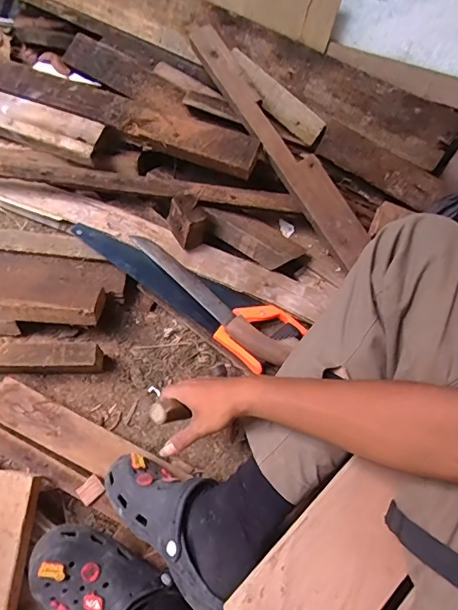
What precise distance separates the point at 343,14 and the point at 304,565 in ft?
2.756

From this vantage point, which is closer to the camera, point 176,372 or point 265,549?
point 265,549

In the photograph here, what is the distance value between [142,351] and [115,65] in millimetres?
513

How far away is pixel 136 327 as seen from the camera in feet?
2.712

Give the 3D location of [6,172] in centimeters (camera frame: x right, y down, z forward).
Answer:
(-38.6, -23.0, 79.7)

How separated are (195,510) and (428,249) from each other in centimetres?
40.4

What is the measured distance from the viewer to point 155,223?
2.710 feet

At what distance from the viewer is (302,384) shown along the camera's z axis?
47.0 centimetres

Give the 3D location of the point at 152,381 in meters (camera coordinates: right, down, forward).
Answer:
(-0.132, 0.132, 0.791)

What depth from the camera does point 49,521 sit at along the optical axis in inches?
26.12

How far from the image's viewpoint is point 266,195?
2.633ft

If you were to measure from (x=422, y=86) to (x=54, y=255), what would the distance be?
0.701 meters

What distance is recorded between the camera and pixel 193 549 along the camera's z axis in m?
0.536

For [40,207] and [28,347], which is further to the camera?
[40,207]

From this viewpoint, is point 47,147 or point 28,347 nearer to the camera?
point 28,347

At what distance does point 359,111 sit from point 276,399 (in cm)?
57.3

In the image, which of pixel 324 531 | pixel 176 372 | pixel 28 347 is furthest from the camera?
pixel 176 372

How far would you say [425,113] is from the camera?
2.528 ft

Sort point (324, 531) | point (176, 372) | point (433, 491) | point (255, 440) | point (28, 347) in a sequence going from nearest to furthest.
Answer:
1. point (433, 491)
2. point (324, 531)
3. point (255, 440)
4. point (28, 347)
5. point (176, 372)

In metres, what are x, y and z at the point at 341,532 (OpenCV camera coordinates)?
(0.116, 0.235, 0.474)

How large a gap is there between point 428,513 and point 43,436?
538mm

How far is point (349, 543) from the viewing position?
472mm

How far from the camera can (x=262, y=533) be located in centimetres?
52.5
